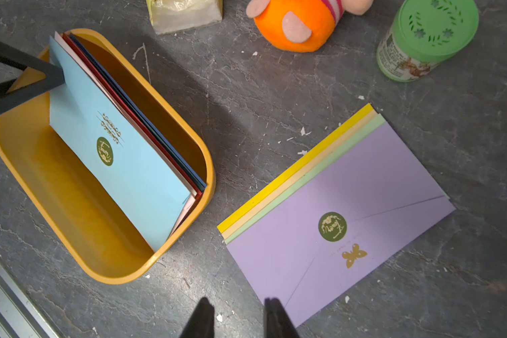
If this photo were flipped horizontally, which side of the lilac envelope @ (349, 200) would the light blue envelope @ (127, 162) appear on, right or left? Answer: right
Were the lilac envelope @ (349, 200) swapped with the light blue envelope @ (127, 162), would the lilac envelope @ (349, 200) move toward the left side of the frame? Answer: yes
